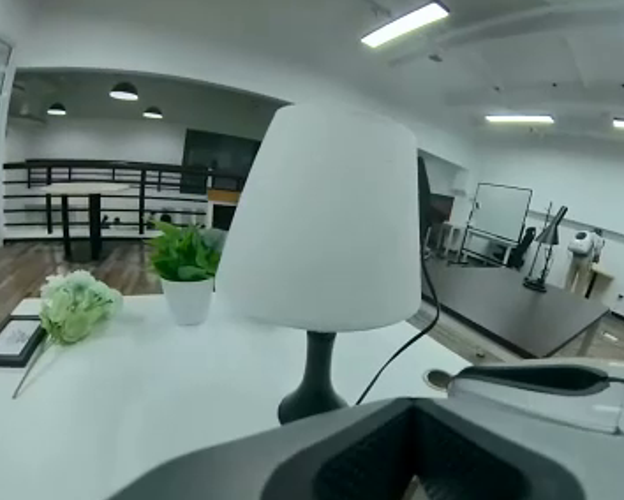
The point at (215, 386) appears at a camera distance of 14.3 in.
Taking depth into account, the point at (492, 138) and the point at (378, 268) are 239.7 in apart.
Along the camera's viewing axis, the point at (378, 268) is 8.0 in out.
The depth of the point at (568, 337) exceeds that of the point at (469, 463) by 20.9 in.
